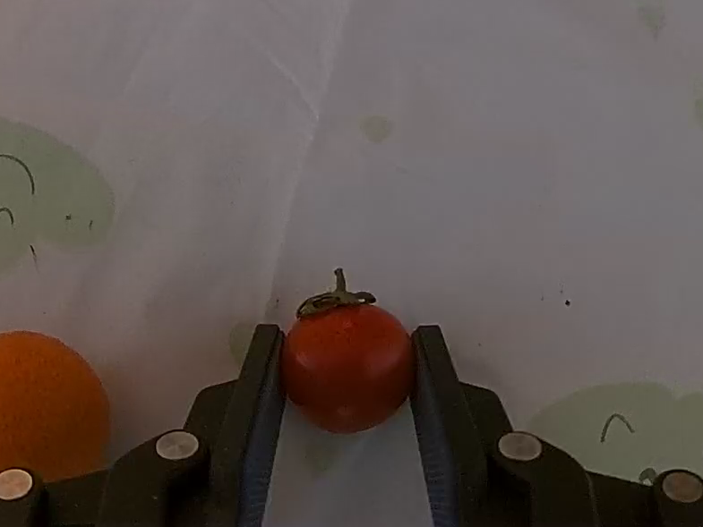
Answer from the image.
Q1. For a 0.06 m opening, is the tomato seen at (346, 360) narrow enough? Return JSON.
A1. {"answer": true}

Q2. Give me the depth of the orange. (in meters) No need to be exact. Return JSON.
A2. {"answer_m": 0.09}

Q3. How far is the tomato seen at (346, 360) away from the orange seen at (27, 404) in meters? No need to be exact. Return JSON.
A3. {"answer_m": 0.07}

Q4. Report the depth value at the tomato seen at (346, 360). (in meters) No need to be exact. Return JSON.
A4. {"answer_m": 0.11}

